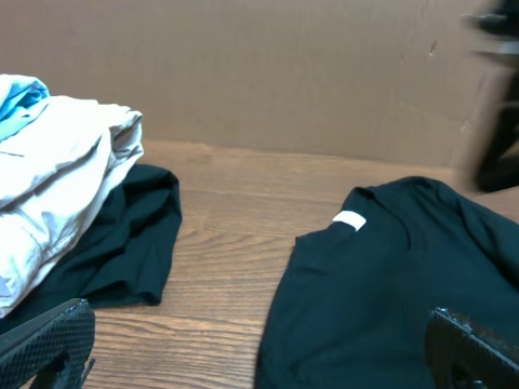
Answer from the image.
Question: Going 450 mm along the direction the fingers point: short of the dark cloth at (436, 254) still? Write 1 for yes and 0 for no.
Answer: 0

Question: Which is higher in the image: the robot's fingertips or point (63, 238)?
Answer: point (63, 238)

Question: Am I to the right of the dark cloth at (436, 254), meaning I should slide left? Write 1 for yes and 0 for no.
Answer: 0

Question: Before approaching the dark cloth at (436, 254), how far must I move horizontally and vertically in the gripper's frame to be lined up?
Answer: right by 201 mm; down by 168 mm

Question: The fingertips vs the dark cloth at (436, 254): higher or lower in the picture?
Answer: lower

